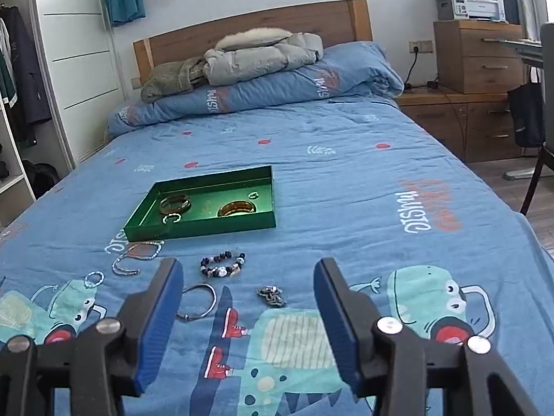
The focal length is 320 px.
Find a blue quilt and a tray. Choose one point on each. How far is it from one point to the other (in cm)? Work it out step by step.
Blue quilt: at (248, 415), depth ≈ 26.7 cm
Tray: at (208, 192), depth ≈ 75.7 cm
Offset across the image ≈ 23.6 cm
Depth offset = 75.7 - 26.7 = 49.0 cm
Straight-line distance = √(offset across the image² + depth offset²) = √(23.6² + 49.0²) = 54.4 cm
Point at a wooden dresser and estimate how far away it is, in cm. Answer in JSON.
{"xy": [473, 124], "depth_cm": 149.5}
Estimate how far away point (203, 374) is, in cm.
31.8
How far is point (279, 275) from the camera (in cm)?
45.2
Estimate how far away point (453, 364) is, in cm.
6.0
